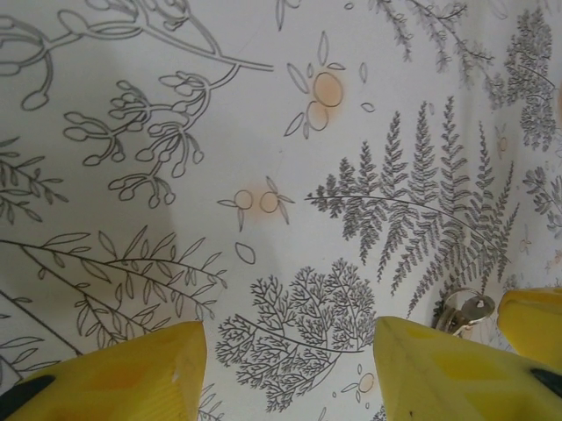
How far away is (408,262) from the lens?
0.153m

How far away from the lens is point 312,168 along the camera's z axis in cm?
11.7

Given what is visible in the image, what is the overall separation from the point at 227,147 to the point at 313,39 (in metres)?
0.047

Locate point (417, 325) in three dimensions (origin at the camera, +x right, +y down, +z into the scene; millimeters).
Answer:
(33, 29, 85)

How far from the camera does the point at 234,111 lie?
9.9cm

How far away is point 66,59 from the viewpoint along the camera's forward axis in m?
0.075

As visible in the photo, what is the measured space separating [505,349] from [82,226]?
25.3 centimetres

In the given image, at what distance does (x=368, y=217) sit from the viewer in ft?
0.442

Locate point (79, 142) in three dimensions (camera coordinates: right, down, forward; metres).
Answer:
(-0.048, -0.016, 0.079)

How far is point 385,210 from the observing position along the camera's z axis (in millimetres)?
140

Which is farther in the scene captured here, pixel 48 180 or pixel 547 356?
pixel 547 356

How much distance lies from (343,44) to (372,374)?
0.135m

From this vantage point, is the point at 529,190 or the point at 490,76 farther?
the point at 529,190

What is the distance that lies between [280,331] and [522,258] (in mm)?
185

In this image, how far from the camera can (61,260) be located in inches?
3.14

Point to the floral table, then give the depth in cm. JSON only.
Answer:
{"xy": [262, 132], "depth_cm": 10.4}

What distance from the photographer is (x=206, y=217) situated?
0.098 metres

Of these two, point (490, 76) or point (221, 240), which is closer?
point (221, 240)
